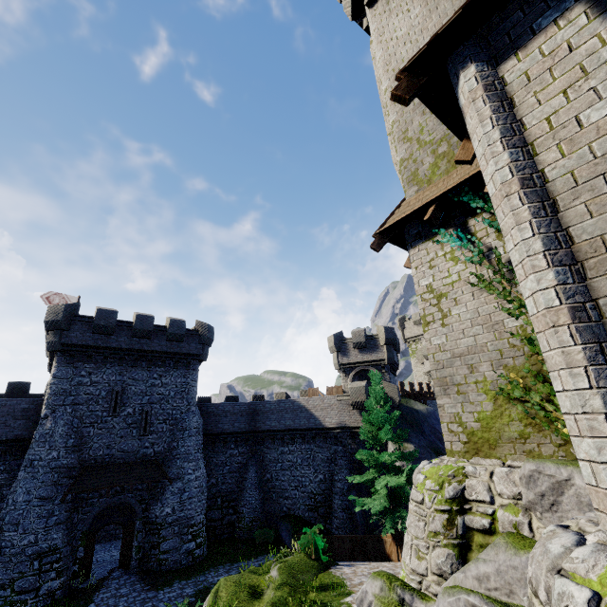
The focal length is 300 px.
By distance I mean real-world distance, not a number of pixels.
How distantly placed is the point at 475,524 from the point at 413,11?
13.7 m

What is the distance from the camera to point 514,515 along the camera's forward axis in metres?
4.87

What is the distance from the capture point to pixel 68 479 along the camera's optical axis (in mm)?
18859

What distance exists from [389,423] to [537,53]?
2001cm

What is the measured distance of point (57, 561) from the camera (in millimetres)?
17359

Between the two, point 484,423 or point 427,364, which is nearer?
point 484,423

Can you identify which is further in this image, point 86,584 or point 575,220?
point 86,584

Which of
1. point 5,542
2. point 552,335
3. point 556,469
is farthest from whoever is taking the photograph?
point 5,542

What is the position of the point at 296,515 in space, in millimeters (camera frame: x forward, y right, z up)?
(24969, -585, -17439)

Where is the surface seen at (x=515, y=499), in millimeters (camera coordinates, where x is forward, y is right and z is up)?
(4969, 3470, -3206)

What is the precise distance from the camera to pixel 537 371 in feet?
17.9

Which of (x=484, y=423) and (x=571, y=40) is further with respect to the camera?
(x=484, y=423)

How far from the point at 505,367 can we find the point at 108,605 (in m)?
22.8

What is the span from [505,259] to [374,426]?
1701cm

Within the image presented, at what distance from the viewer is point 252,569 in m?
13.5

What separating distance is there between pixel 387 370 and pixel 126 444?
22661 millimetres

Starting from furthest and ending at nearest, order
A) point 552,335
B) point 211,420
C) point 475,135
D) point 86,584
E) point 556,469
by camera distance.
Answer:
1. point 211,420
2. point 86,584
3. point 556,469
4. point 475,135
5. point 552,335

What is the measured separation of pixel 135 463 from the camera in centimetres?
2128

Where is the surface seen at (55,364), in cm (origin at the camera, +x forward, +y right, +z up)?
(2059, -1683, -415)

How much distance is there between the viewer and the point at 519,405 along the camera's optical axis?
217 inches

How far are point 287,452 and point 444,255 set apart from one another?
24.8 meters

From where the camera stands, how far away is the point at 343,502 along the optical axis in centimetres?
2283

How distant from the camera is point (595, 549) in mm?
2250
